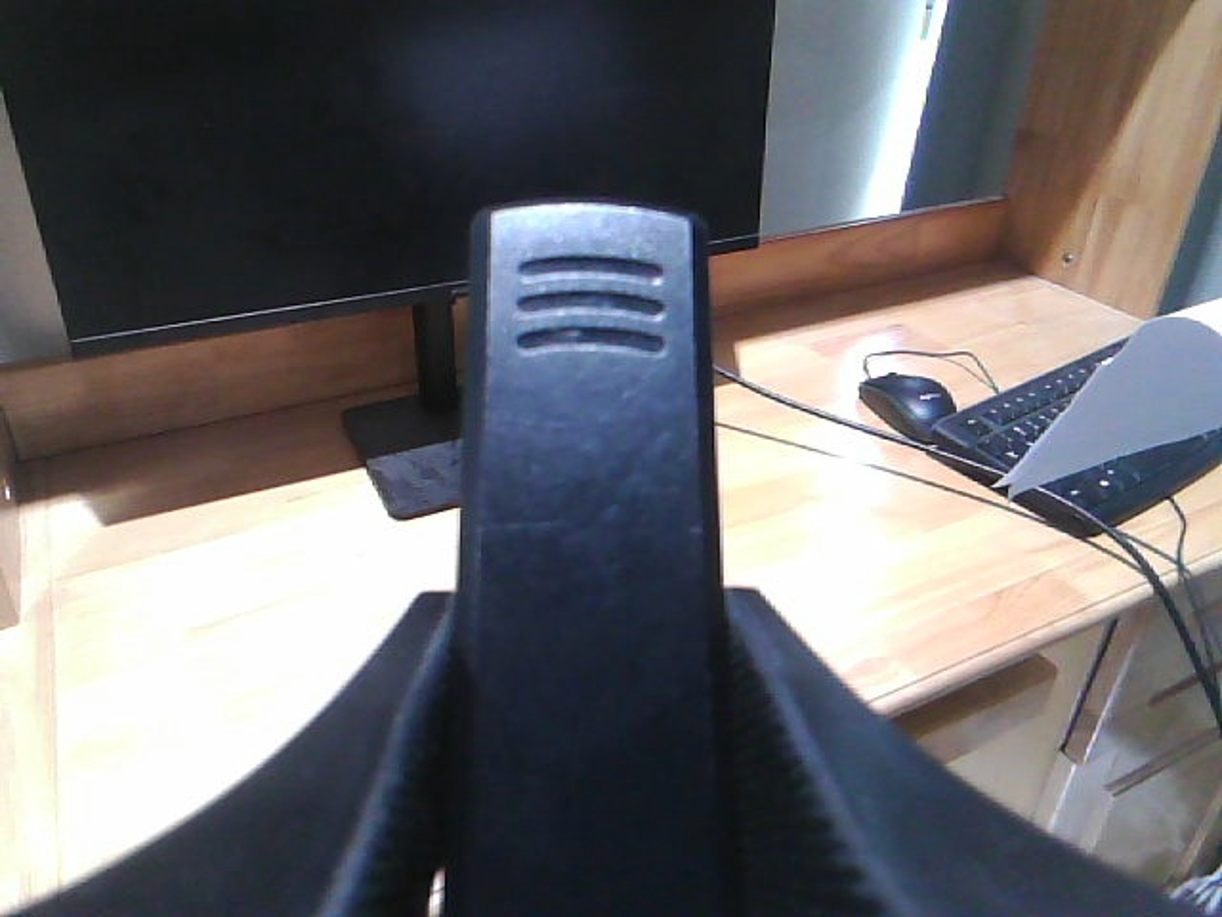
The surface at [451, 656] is 35.0 centimeters above the table.
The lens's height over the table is 42.6 centimeters.
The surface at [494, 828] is 34.1 centimeters above the table.
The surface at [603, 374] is 37.6 centimeters above the table.
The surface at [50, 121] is 29.4 centimeters above the table.
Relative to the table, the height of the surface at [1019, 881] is 36.8 centimeters.
